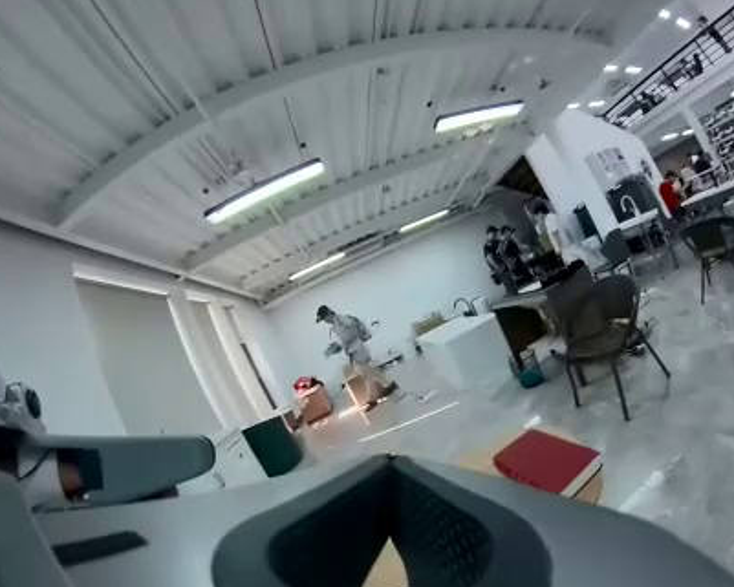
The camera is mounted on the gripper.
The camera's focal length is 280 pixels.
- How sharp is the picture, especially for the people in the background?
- The picture is rather soft, and the people in the background are blurry with little fine detail.
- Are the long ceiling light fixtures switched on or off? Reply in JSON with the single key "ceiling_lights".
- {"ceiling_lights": "on"}
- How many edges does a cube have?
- A cube has twelve edges.
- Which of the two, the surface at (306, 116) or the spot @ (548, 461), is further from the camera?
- The surface at (306, 116)
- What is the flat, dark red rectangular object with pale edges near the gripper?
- It is a hardcover book.
